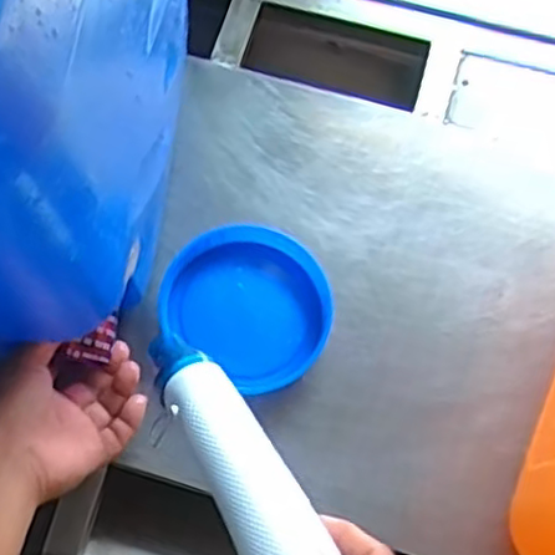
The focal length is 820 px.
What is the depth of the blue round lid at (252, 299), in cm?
60.9
